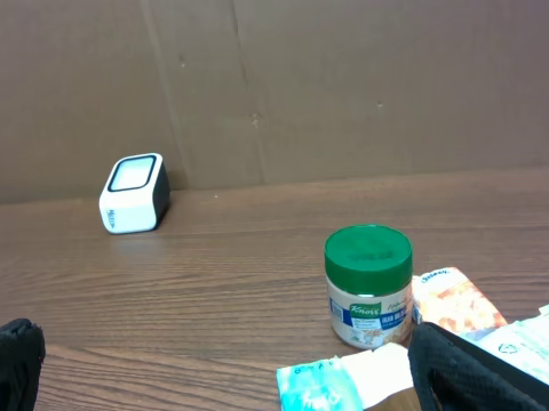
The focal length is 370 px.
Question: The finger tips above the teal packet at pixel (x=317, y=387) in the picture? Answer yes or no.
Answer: yes

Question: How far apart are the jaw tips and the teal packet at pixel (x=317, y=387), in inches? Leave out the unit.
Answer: 7.2

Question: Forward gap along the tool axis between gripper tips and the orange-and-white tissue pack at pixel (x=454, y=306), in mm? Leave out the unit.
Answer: 162

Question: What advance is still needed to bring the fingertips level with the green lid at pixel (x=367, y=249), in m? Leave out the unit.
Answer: 0.173

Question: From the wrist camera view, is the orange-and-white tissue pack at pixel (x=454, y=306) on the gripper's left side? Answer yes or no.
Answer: no

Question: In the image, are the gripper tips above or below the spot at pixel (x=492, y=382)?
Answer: above

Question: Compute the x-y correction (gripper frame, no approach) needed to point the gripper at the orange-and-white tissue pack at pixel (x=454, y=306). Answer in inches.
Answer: right by 6.9, then down by 4.9

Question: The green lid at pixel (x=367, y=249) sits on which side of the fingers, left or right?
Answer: right

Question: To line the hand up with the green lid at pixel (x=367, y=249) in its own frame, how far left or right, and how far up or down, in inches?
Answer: right by 4.0, then down by 3.1

